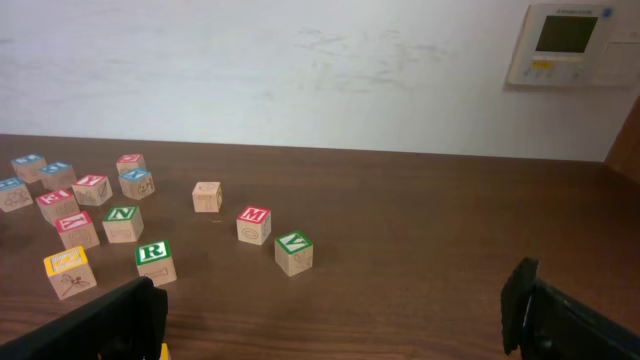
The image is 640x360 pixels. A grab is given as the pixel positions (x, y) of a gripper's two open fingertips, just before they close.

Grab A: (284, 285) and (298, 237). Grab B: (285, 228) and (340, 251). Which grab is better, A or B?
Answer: A

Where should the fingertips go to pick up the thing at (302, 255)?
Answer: [[272, 269], [314, 250]]

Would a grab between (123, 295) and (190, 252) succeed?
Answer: Yes

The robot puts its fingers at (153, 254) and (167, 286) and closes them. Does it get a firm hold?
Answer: Yes

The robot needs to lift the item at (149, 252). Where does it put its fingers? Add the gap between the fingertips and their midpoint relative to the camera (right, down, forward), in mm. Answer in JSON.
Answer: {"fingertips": [[128, 277], [186, 262]], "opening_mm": 53, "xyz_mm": [-160, 91, 324]}

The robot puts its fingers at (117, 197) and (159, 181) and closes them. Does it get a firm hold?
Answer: Yes

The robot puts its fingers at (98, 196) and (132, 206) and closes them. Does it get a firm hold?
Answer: No

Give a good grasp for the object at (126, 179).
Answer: [[116, 200], [158, 178]]

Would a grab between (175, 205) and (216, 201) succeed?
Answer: No

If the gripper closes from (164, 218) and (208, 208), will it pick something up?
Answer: No

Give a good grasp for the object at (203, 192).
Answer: [[189, 202], [229, 203]]

